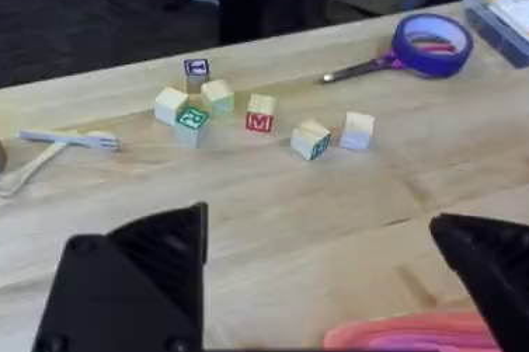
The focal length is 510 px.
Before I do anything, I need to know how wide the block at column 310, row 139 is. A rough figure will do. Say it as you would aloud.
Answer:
four centimetres
